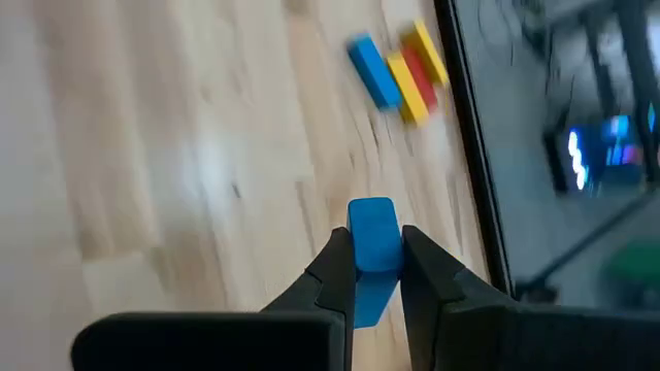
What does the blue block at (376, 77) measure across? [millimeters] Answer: 28 mm
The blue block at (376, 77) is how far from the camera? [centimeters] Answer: 34 cm
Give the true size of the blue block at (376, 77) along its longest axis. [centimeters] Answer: 8 cm
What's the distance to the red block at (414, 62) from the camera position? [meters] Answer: 0.38 m
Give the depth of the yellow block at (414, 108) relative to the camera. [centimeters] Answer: 37 cm
